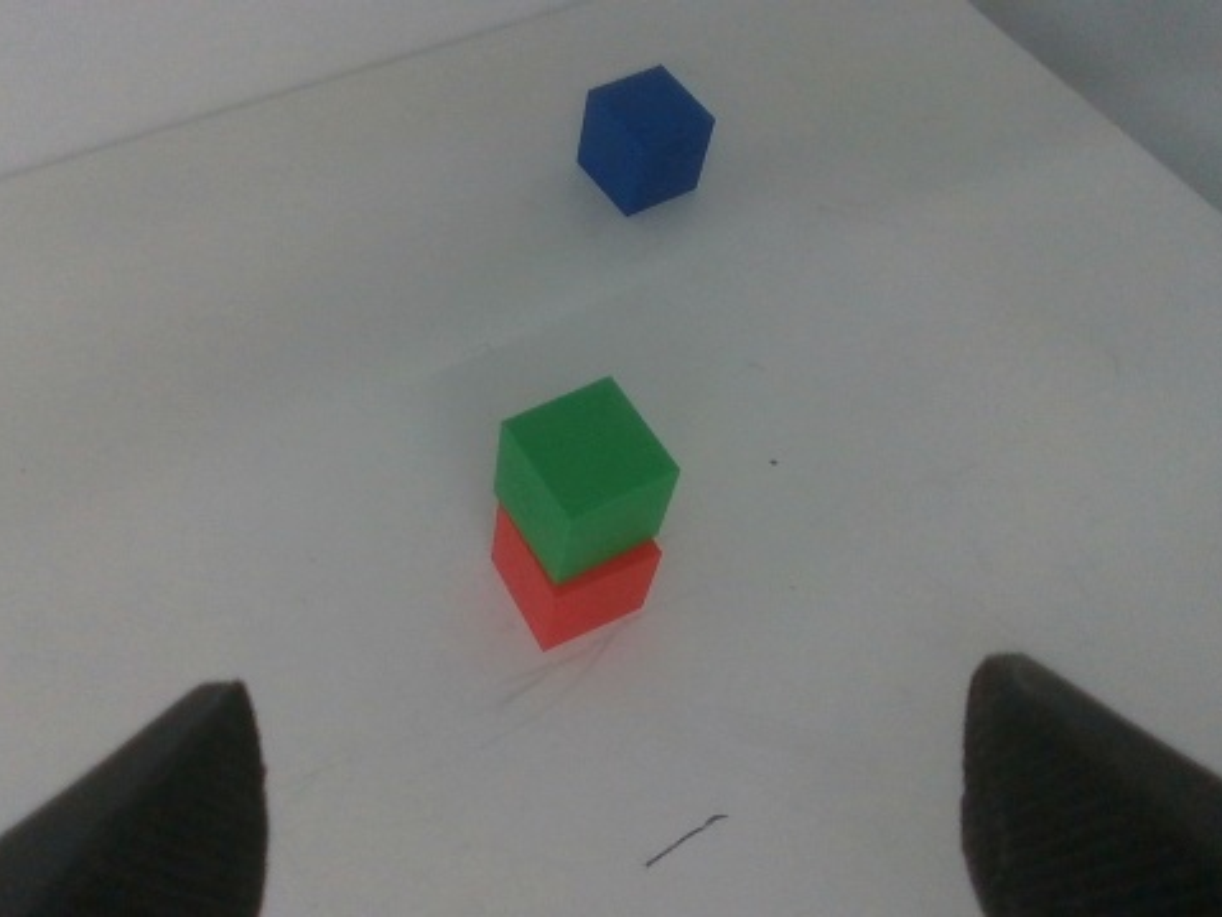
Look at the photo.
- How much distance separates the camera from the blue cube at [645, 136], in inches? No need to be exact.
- 24 inches
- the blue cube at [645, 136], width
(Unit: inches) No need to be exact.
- 3 inches
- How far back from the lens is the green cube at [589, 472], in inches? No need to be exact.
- 17 inches
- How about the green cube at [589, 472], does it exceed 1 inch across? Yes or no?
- yes
